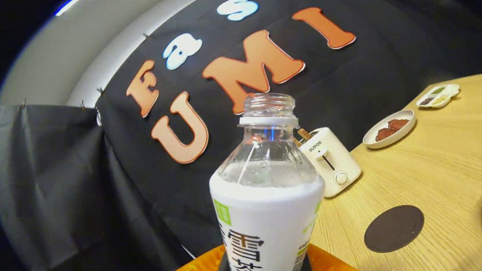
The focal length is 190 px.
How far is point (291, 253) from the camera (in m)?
0.090
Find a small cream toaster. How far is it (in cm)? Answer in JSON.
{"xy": [333, 161], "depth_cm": 40.3}
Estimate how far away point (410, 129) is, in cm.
39.3
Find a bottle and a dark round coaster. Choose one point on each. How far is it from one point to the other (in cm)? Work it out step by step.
Bottle: pixel (265, 226), depth ≈ 7.9 cm
Dark round coaster: pixel (394, 229), depth ≈ 18.5 cm
Gap across the image ≈ 17.1 cm
Depth gap = 18.5 − 7.9 = 10.6 cm
Distance = √(gap across the image² + depth gap²) = √(17.1² + 10.6²) = 20.1 cm
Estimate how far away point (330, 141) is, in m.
0.396
